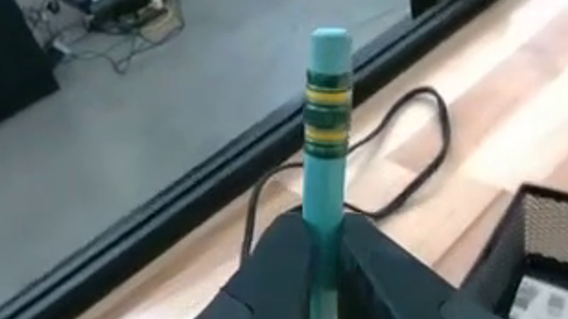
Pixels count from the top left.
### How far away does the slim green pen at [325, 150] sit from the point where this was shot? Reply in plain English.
The slim green pen at [325, 150] has a depth from the camera of 0.10m.

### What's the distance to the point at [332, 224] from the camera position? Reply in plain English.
The distance between the lens and the point at [332, 224] is 0.10m.

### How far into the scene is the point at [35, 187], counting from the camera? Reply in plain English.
The distance between the lens and the point at [35, 187] is 2.00m.

